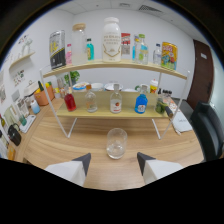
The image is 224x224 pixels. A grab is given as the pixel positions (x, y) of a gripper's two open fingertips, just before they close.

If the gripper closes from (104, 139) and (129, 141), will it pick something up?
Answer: Yes

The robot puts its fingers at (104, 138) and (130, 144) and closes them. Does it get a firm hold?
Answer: Yes

